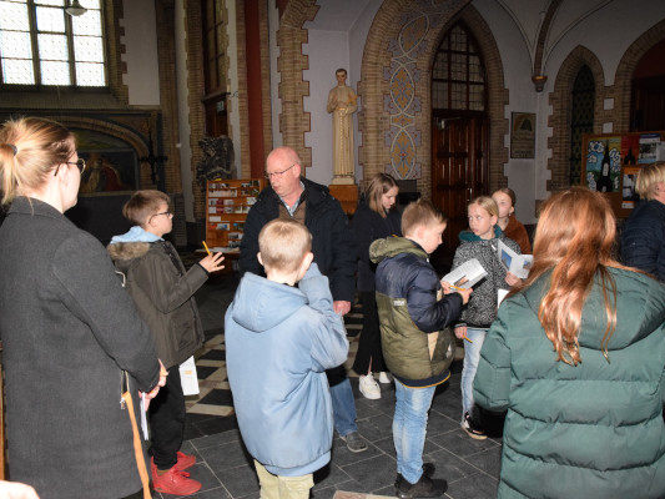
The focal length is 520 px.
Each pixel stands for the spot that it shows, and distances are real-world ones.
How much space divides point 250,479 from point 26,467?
63.1 inches

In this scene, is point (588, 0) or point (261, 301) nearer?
point (261, 301)

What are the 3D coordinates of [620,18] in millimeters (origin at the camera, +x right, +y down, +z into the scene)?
(5024, -4036, 9182)

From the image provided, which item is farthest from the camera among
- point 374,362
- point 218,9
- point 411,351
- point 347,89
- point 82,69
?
point 82,69

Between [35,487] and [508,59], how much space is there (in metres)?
10.6

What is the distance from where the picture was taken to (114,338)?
142 centimetres

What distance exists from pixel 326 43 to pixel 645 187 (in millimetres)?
6411

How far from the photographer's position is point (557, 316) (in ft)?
4.57

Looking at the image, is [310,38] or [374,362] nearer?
[374,362]

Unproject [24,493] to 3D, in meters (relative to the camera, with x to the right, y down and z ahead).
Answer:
(-0.66, 0.52, 1.11)

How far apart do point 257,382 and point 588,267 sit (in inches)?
43.5

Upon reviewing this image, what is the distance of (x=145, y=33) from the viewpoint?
44.9ft

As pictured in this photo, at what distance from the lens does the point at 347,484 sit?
276 centimetres

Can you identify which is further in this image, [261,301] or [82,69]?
[82,69]

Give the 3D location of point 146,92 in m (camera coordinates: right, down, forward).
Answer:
(-4.94, -4.16, 13.78)

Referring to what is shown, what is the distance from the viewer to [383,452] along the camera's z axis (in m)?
3.08

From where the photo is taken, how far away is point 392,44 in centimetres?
841

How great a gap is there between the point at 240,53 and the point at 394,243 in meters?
8.33

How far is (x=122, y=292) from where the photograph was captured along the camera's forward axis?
1.47 m

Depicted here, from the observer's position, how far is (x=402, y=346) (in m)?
2.38

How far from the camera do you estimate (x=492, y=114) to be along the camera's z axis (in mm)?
10175

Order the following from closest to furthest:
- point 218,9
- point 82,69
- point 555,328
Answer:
point 555,328
point 218,9
point 82,69

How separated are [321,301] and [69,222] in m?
0.86
